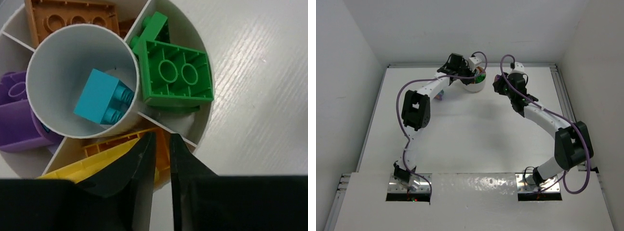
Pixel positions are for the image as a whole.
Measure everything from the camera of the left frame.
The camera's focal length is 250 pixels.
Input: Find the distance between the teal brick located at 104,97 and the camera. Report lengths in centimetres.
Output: 16 cm
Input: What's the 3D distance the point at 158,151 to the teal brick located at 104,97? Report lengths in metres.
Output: 0.05 m
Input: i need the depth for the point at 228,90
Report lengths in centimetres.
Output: 24 cm
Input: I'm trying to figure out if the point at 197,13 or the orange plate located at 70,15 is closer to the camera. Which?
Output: The orange plate located at 70,15
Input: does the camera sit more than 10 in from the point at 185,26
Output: No
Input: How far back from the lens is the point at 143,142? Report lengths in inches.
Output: 5 in
